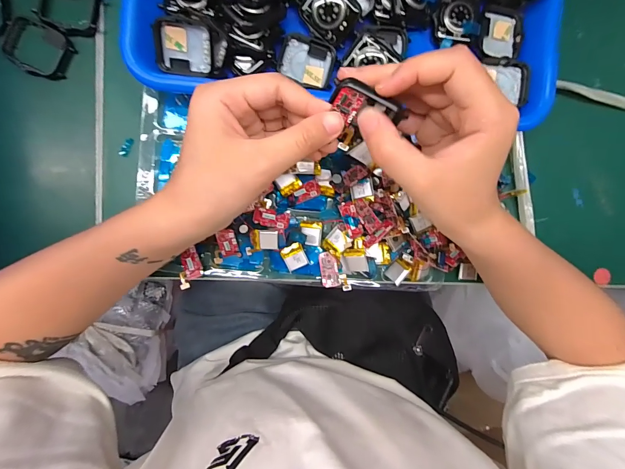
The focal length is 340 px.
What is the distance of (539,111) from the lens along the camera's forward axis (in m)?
0.267

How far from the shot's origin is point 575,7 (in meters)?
0.327

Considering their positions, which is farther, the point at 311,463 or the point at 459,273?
the point at 459,273

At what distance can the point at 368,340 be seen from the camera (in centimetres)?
39.1

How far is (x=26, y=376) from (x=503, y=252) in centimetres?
34.3

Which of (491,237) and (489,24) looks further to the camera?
(489,24)

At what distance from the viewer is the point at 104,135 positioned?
278mm

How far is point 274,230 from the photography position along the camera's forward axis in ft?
0.920

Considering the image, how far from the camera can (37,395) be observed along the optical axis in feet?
0.762

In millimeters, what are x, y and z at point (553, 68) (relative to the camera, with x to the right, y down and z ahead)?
(190, -131, 266)

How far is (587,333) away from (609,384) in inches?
1.48

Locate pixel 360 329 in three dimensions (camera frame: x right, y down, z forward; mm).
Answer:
(55, 110, 390)

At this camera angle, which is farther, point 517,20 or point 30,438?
point 517,20

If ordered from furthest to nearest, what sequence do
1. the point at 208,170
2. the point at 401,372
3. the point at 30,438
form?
the point at 401,372 → the point at 30,438 → the point at 208,170

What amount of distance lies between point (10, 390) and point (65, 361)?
0.182 feet

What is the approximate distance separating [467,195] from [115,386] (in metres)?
0.948

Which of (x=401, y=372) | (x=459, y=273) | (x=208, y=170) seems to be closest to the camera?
(x=208, y=170)

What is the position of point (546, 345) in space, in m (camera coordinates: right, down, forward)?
(0.201, 0.095, 0.289)

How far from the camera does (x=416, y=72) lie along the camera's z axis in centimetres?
17.4

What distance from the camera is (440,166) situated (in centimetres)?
18.8

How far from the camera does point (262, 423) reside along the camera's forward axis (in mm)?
252

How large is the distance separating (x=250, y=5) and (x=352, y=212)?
0.553 ft

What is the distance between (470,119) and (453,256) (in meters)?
0.137
